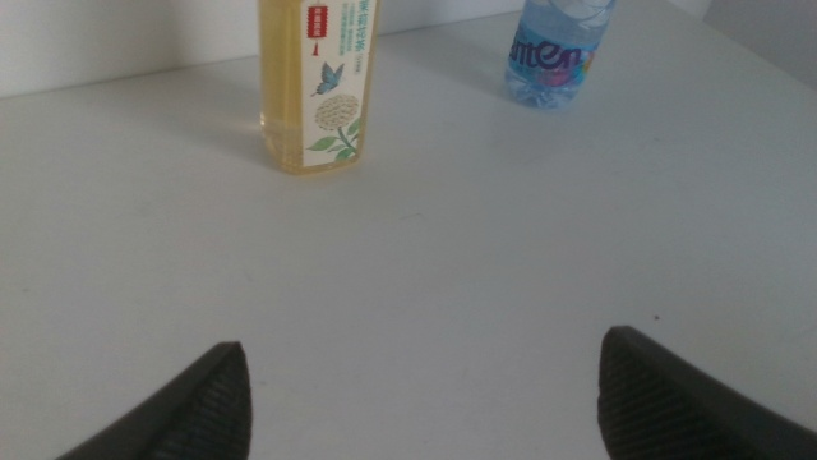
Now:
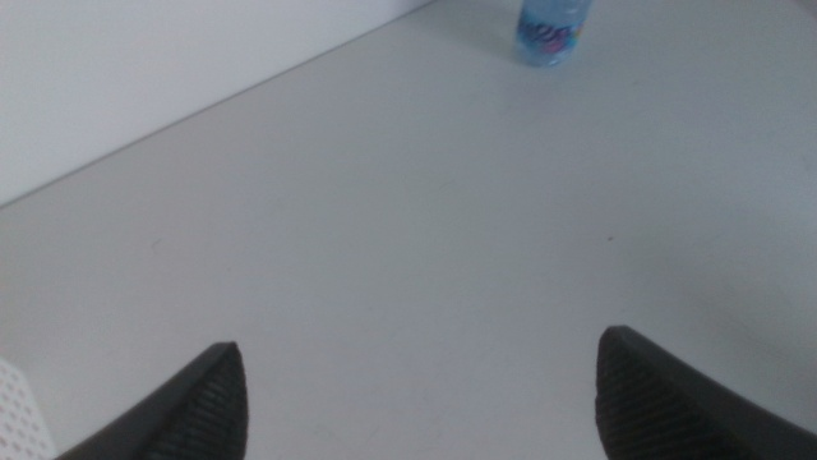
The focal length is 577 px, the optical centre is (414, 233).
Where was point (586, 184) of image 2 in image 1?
[600, 239]
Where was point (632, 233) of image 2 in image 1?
[669, 306]
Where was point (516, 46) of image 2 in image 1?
[506, 85]
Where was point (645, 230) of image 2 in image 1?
[686, 305]
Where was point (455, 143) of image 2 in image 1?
[424, 169]
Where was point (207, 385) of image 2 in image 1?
on the gripper
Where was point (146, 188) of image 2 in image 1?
out of view
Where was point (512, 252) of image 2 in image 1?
[498, 309]
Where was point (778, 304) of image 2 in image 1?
out of view
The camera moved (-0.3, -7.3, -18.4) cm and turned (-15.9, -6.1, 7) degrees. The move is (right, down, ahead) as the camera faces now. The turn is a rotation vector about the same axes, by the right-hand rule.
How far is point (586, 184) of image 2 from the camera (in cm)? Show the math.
Match in image 1: (600, 239)
Lens distortion: small
With the camera's turn undone = (600, 239) rotated by (15.9, 6.1, -7) degrees = (670, 43)
Parallax in y = 43 - 184 = -141 px
Pixels from centre = 43 - 233 = -190 px
Depth = (focal length · move down - pixels from centre · move ahead) / parallax = (577 · (-7.3) - (-190) · (-18.4)) / (-141) = (-4212.1 - 3496) / (-141) = -7708.1 / (-141) = 54.7 cm
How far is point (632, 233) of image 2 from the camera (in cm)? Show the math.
Match in image 1: (669, 306)
Lens distortion: small
With the camera's turn undone = (669, 306) rotated by (15.9, 6.1, -7) degrees = (747, 107)
Parallax in y = 107 - 233 = -126 px
Pixels from centre = 107 - 233 = -126 px
Depth = (focal length · move down - pixels from centre · move ahead) / parallax = (577 · (-7.3) - (-126) · (-18.4)) / (-126) = (-4212.1 - 2318.4) / (-126) = -6530.5 / (-126) = 51.8 cm
